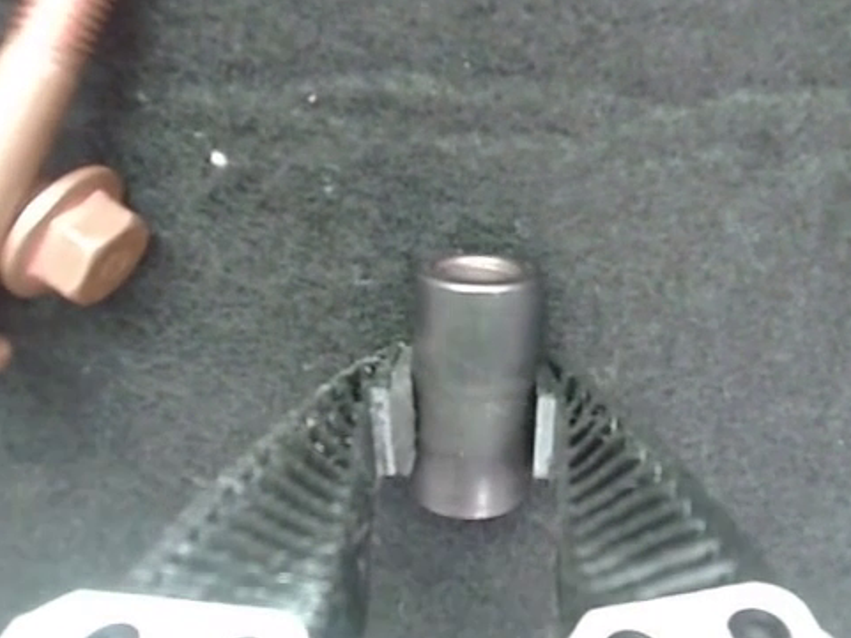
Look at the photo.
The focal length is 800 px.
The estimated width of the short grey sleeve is 1.7 cm.
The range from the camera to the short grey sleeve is 10.7 cm.
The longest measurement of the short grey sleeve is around 3.8 cm.
